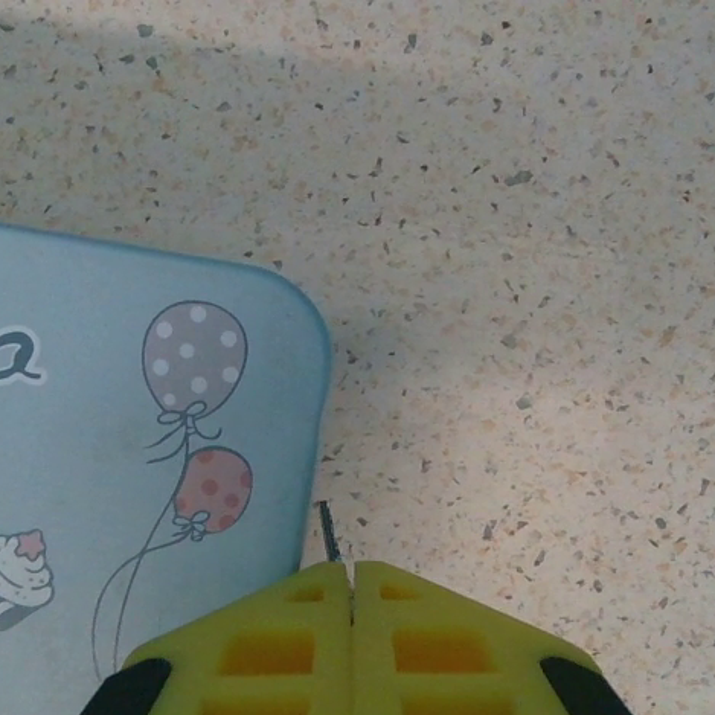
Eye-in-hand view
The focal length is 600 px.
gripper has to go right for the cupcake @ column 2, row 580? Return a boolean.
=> False
